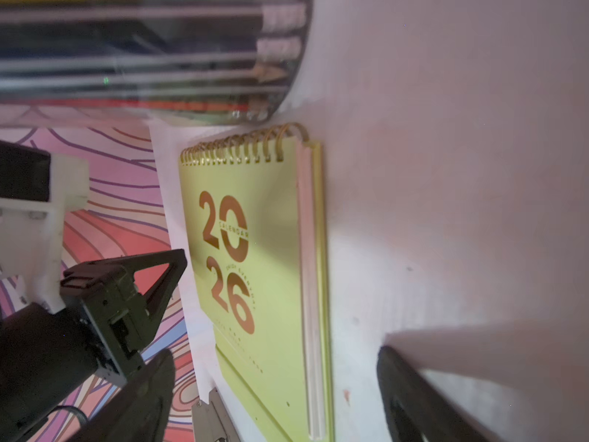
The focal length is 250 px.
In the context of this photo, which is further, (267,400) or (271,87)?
(267,400)

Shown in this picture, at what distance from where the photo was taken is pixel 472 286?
71 millimetres

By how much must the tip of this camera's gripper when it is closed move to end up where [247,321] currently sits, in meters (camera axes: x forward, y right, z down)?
(0.063, -0.025, 0.010)

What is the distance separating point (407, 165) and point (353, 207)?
0.97 inches

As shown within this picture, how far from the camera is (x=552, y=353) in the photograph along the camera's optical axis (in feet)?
0.20

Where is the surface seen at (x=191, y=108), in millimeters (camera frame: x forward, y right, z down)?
(101, -43, -44)

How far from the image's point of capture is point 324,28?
0.286ft

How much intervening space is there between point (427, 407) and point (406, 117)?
0.07 m

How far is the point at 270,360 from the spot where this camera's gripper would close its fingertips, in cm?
5.8

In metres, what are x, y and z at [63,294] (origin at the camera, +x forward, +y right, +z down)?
(0.143, -0.143, 0.042)

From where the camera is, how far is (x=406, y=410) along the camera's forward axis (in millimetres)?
76

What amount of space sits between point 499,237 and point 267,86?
0.304ft

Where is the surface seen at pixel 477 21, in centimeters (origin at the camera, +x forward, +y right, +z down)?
(5.8, 4.1, -4.2)

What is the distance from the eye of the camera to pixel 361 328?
10.5cm

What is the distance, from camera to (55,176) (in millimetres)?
148

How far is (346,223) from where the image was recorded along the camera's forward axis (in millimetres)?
100

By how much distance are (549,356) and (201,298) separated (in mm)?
222

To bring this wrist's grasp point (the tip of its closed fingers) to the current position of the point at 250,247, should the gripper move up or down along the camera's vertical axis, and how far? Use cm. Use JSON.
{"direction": "up", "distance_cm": 3.7}

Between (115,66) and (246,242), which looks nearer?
(115,66)

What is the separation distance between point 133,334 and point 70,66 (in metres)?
0.17

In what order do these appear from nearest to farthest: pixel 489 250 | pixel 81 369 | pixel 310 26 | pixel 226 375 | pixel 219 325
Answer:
pixel 489 250 < pixel 310 26 < pixel 81 369 < pixel 219 325 < pixel 226 375

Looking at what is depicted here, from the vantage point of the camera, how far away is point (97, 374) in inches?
6.18

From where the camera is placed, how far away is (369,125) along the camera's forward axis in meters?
0.08

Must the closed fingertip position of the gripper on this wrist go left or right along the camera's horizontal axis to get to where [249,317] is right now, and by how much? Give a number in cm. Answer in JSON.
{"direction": "left", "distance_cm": 2.3}

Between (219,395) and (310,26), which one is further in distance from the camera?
(219,395)

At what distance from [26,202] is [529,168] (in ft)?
0.73

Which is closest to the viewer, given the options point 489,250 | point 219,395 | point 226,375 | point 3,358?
point 489,250
